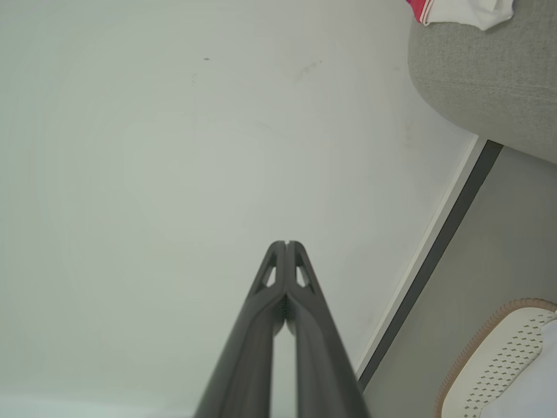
larger camera distance the seat at <546, 87> or pixel <418, 154> - pixel <418, 154>
camera distance difference pixel <366, 292> vs pixel <465, 165> - 14.6 centimeters
pixel <423, 367> depth (from camera) - 66.2 centimeters
depth of pixel <476, 233> - 58.8 centimeters
distance from camera to pixel <86, 28> - 45.0 centimeters
direct distance the seat at <546, 87>–pixel <86, 28> - 58.0 centimeters
pixel <50, 305> depth - 66.9 centimeters
